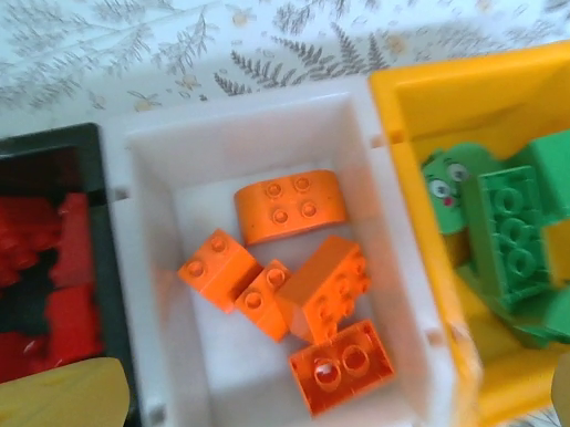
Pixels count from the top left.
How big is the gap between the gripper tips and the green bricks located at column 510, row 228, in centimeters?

15.9 cm

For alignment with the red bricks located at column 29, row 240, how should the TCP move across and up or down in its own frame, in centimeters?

Left by 14.6 cm, then down by 2.7 cm

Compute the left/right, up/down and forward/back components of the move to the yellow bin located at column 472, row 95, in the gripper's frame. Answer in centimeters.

Right by 7.2 cm, then up by 3.0 cm, then forward by 16.5 cm

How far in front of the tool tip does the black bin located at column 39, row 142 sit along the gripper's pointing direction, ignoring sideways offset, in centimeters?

10.5 cm

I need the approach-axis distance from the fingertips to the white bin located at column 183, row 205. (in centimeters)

16.2 cm

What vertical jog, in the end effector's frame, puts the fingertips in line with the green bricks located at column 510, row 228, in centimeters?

Down by 3.0 cm

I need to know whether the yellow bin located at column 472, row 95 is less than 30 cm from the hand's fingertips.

Yep

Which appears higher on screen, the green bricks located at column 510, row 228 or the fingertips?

The green bricks located at column 510, row 228

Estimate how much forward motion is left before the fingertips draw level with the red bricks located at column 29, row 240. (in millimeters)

108 mm

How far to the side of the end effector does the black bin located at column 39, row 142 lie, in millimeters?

Left by 125 mm

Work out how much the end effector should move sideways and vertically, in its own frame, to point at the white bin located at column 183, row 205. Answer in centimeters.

Left by 9.0 cm, then down by 3.2 cm

